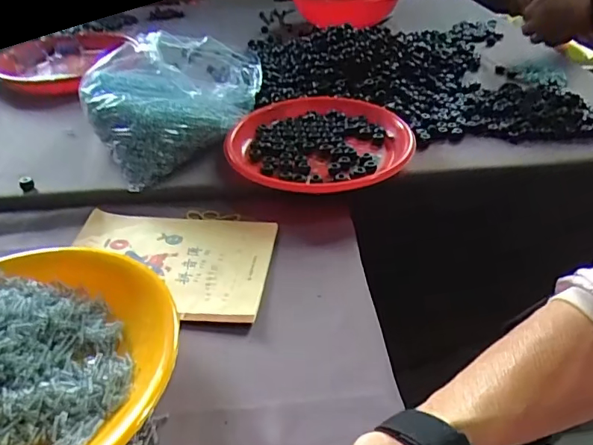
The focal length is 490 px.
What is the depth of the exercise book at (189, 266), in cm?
49.0
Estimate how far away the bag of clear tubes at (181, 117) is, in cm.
67.4
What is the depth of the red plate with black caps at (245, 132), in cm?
60.8
